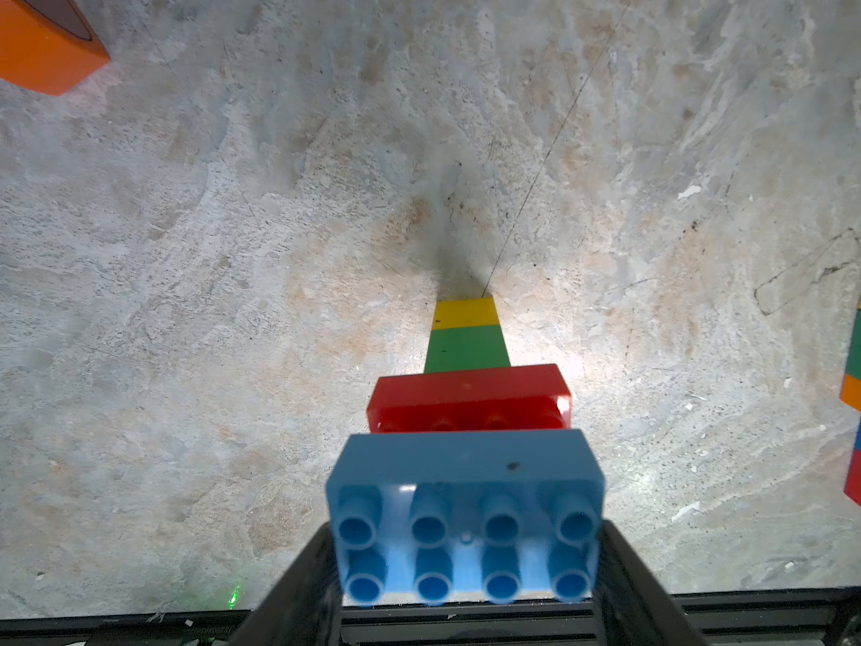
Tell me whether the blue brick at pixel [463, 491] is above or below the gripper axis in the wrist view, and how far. 2.1 centimeters up
